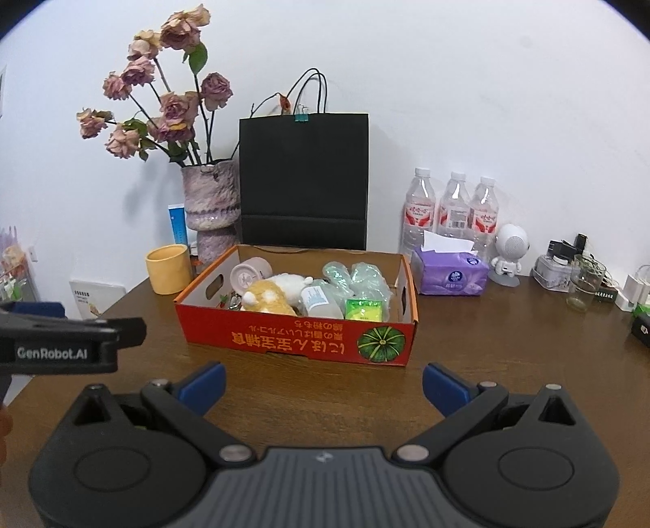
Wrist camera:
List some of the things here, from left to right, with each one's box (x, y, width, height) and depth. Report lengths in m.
1. pink dried flower: [103, 71, 29, 29]; 0.393 m
2. pink dried flower: [106, 125, 34, 34]; 0.431 m
3. pink dried flower: [121, 56, 34, 30]; 0.335 m
4. yellow mug: [145, 244, 47, 51]; 0.541 m
5. blue white tube: [168, 204, 21, 42]; 0.650 m
6. red cardboard box: [174, 245, 244, 121]; 0.398 m
7. stone flower vase: [181, 160, 60, 104]; 0.600 m
8. pink dried flower: [201, 72, 32, 39]; 0.427 m
9. black paper bag: [240, 113, 128, 137]; 0.546 m
10. plush toy: [241, 279, 55, 37]; 0.417 m
11. plush toy: [269, 273, 45, 34]; 0.460 m
12. green packet: [345, 299, 39, 23]; 0.408 m
13. clear plastic bottle: [401, 168, 35, 92]; 0.587 m
14. purple tissue pack: [411, 248, 79, 48]; 0.532 m
15. clear plastic bottle: [436, 172, 35, 66]; 0.582 m
16. clear plastic bottle: [469, 177, 30, 79]; 0.561 m
17. white astronaut figurine: [489, 224, 40, 62]; 0.561 m

